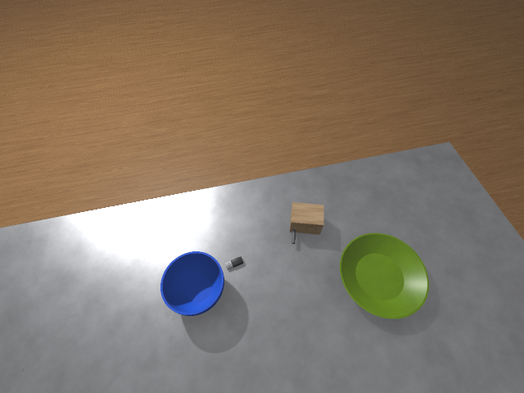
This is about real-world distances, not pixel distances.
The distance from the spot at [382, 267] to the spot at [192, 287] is 35.9 cm.
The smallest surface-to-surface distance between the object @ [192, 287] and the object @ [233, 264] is 2.2 cm.
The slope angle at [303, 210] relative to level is 0°.
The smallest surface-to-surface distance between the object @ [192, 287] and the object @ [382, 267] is 20.8 cm.
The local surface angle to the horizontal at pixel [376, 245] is 35°.
